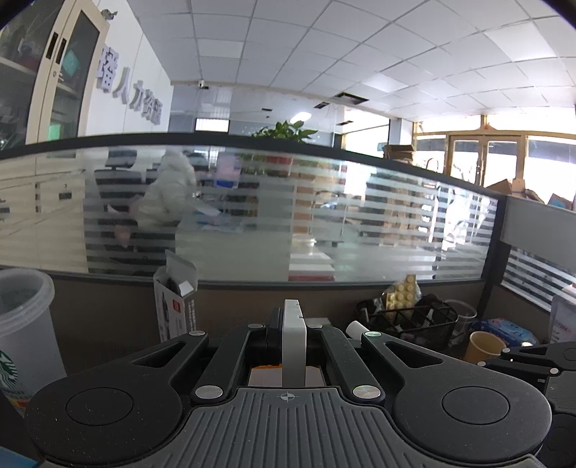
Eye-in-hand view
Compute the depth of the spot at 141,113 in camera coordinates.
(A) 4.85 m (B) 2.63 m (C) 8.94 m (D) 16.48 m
B
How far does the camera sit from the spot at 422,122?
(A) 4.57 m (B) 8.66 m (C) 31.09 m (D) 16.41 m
A
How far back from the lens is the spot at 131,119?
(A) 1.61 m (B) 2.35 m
B
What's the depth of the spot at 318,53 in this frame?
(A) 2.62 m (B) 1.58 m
A
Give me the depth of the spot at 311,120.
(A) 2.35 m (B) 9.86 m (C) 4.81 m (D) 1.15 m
C
